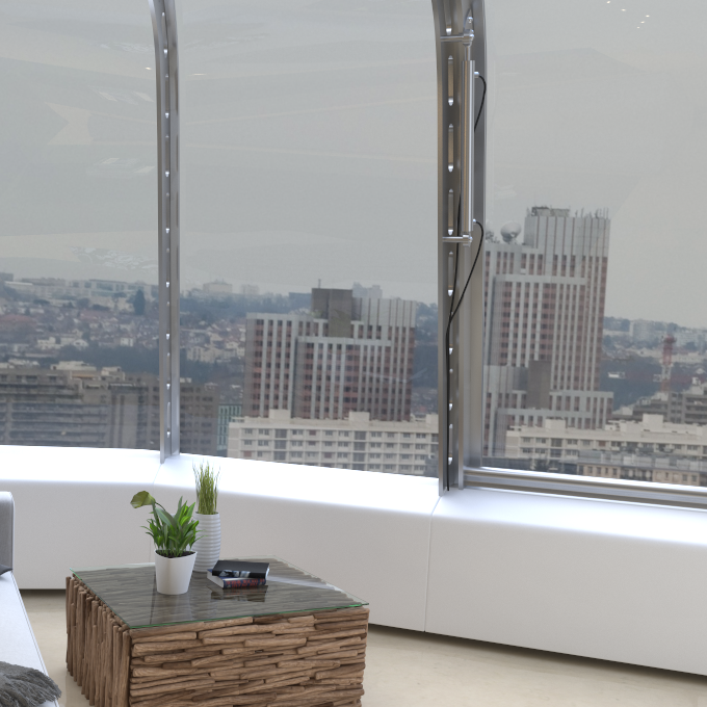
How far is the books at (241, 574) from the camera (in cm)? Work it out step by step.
Endpoints: (208, 573), (266, 575)
True size: about 24.4 cm
Size in pixels = sqrt((266 - 208)^2 + (575 - 573)^2) = 58 px
Focal length: about 920 px
Distance from the camera = focal length * true size / size in pixels = 920 * 24.4 / 58 = 387.0 cm
